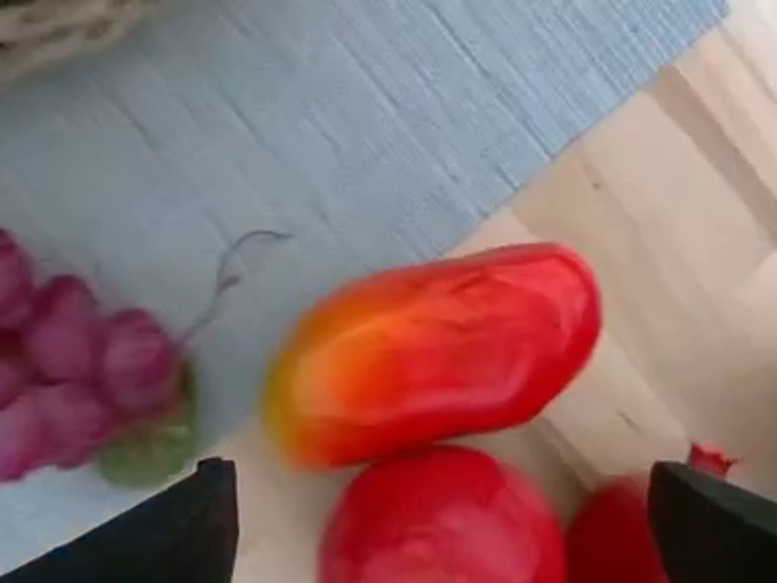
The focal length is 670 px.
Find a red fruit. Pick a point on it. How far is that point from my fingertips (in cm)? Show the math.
Where the fingertips would meet: at (459, 486), depth ~ 10.9 cm
Red fruit: at (444, 539), depth ~ 18.9 cm
Ahead = object depth - fingertip depth = 18.9 - 10.9 = 8.0 cm
Right of the fingertips ~ 0.4 cm
Down from the fingertips ~ 2.9 cm
Distance = sqrt(ahead**2 + right**2 + down**2) = sqrt(8.0**2 + 0.4**2 + 2.9**2) = 8.5 cm
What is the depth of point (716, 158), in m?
0.270
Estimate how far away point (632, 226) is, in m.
0.265
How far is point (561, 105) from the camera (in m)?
0.262
